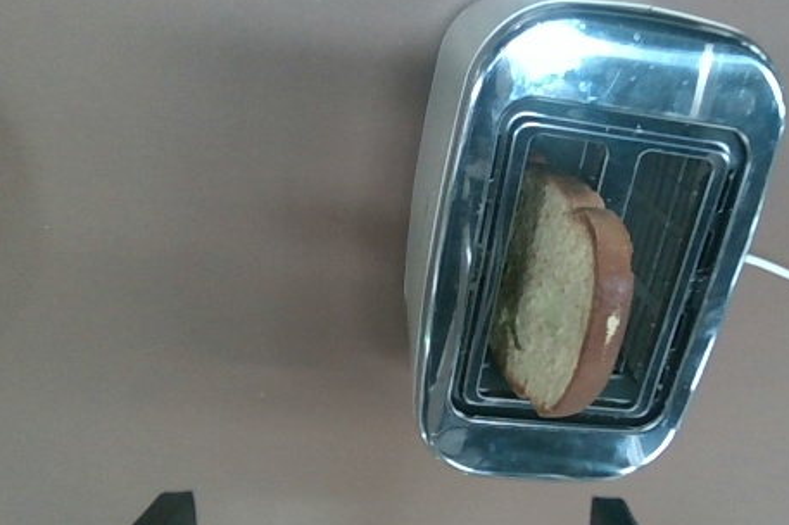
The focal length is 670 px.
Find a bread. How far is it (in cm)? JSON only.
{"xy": [565, 296], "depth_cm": 29.4}
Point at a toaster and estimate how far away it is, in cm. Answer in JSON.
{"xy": [650, 102], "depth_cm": 29.1}
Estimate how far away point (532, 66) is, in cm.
28.3
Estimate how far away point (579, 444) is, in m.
0.37
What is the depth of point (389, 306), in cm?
52.5
